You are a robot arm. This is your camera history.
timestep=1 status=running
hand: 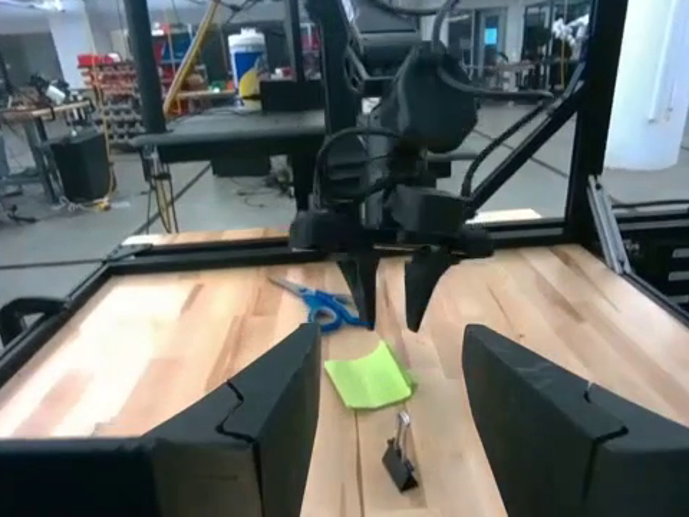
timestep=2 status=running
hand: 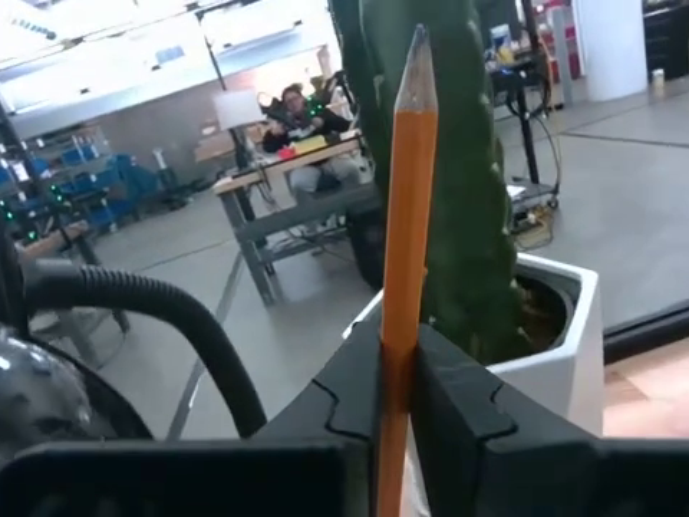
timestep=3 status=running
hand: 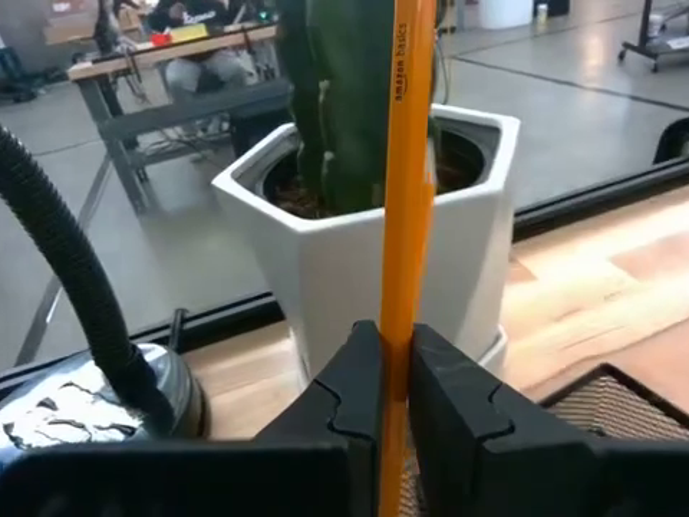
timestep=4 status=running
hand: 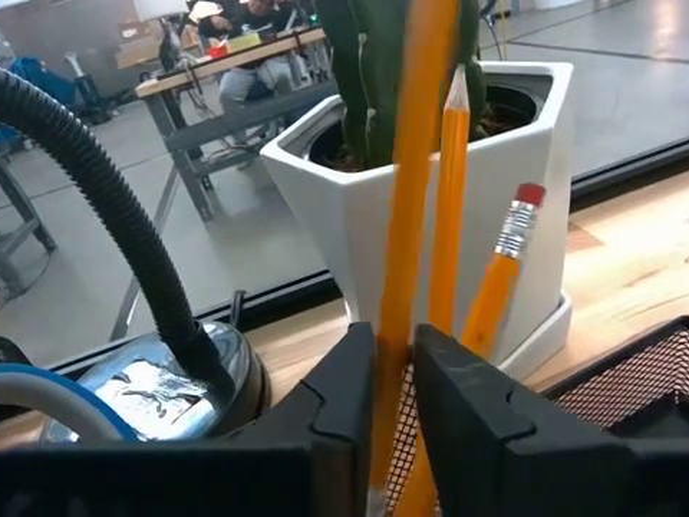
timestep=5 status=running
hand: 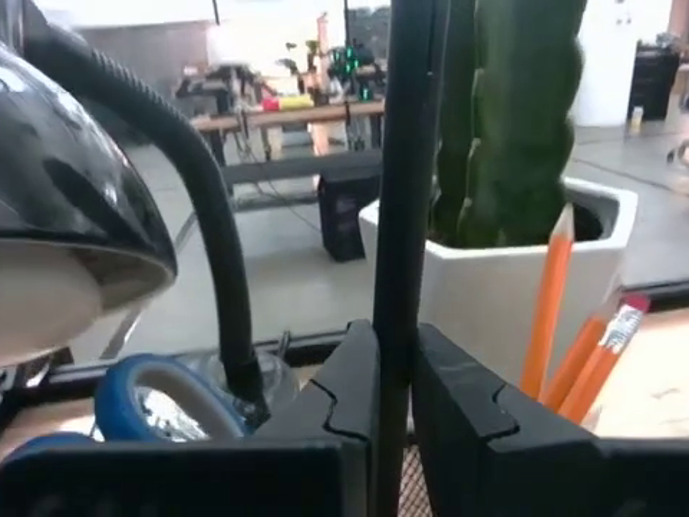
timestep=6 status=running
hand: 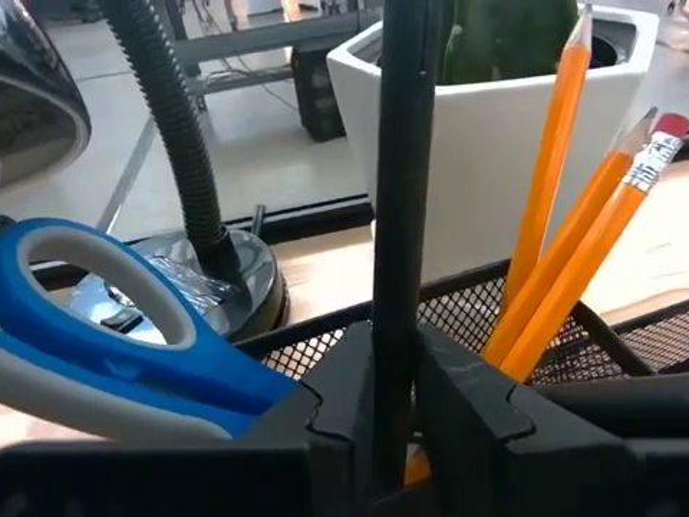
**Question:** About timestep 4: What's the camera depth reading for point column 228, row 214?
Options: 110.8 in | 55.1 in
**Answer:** 110.8 in

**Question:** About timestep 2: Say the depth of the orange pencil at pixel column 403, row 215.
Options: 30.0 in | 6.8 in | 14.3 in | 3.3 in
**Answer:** 3.3 in

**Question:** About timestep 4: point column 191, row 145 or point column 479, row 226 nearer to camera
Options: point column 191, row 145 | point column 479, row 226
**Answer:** point column 479, row 226

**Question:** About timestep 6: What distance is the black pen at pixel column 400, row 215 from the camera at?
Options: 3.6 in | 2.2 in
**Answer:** 3.6 in

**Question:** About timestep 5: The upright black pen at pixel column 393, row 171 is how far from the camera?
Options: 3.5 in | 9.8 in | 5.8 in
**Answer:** 3.5 in

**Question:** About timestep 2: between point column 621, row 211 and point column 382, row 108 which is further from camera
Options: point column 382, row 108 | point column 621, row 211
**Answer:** point column 621, row 211

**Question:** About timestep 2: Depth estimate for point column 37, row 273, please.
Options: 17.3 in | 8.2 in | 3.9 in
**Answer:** 8.2 in

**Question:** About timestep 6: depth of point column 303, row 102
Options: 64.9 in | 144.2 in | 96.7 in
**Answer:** 96.7 in

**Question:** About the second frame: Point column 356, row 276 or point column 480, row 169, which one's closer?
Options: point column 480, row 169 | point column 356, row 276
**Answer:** point column 480, row 169

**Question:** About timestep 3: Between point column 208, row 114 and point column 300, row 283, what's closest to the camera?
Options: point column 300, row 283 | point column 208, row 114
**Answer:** point column 300, row 283

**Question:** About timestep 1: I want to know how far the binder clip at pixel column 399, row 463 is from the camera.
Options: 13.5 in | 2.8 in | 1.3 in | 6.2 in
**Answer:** 13.5 in

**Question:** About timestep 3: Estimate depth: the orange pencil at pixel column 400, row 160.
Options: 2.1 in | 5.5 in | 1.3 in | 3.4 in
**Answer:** 3.4 in

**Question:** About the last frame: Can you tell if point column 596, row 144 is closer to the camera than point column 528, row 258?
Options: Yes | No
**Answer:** No

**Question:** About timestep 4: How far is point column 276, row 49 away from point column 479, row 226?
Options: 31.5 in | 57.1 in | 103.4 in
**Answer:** 103.4 in

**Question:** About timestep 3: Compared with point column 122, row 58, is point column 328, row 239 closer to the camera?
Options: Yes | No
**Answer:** Yes

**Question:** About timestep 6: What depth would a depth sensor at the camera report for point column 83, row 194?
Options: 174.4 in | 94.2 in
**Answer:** 94.2 in

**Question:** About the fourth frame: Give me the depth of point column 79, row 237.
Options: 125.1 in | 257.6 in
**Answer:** 125.1 in

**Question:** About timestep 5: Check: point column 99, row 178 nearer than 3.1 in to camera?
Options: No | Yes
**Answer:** No

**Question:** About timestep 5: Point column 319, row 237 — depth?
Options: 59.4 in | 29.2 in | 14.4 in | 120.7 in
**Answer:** 120.7 in

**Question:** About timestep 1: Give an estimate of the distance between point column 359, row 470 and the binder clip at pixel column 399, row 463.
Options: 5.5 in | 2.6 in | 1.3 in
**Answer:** 1.3 in

